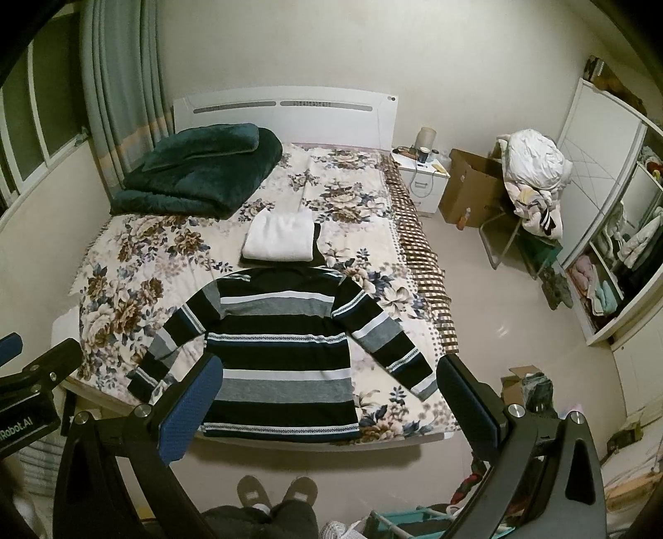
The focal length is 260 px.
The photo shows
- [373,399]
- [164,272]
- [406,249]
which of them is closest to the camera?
[373,399]

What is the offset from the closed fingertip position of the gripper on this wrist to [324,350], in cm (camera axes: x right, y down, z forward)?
(-1.3, 17.0, 62.5)

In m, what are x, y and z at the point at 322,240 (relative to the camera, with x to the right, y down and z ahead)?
(-0.023, -0.168, 1.039)

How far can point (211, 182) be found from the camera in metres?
1.030

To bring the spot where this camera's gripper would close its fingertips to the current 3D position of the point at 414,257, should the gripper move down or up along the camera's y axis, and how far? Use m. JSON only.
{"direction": "up", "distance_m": 0.136}

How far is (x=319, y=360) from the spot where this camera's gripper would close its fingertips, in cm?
64.0

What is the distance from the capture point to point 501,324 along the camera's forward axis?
1.403m

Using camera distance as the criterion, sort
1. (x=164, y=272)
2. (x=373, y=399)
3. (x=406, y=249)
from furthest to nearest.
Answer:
(x=406, y=249) > (x=164, y=272) > (x=373, y=399)

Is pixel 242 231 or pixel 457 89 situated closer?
pixel 242 231

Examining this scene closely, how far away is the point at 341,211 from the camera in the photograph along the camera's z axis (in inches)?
46.33

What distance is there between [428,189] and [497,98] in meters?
1.103

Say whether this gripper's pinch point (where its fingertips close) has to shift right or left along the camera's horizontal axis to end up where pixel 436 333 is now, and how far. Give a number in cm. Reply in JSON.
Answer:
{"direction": "right", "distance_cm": 36.9}

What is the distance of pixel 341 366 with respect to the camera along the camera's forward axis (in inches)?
28.89

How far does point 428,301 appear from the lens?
2.932 feet

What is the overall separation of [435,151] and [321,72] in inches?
43.28

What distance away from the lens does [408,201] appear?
128.7 cm

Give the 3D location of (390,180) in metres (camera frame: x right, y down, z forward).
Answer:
(0.375, -0.610, 1.419)

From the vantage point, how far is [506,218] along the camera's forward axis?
1822 mm

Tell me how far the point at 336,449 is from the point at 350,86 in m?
2.081

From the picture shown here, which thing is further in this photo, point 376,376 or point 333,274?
point 333,274

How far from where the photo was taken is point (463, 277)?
1625 millimetres

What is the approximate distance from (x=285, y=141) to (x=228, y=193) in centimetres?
96.7

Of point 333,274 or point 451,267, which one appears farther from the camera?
point 451,267

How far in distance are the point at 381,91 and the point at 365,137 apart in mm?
398

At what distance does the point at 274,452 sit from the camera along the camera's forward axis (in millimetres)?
887

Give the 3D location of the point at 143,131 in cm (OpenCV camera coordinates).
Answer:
(-136.4, -111.4, 126.8)

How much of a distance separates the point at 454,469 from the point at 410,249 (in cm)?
107.5
